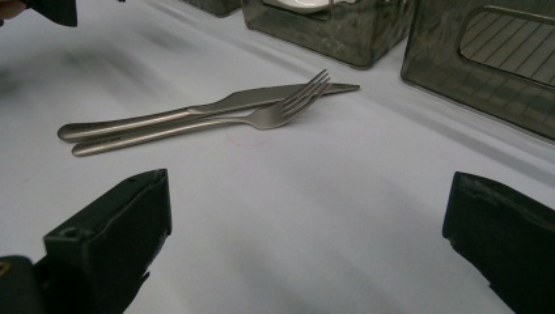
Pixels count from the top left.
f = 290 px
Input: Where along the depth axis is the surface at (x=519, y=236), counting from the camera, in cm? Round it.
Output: 6 cm
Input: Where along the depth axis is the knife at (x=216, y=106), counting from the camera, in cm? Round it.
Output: 21 cm
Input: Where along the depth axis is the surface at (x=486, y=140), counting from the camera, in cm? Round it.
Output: 17 cm
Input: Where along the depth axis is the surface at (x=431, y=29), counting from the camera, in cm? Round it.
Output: 18 cm
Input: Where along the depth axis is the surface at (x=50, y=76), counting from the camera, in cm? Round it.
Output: 29 cm
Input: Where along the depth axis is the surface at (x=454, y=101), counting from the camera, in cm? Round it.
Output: 19 cm
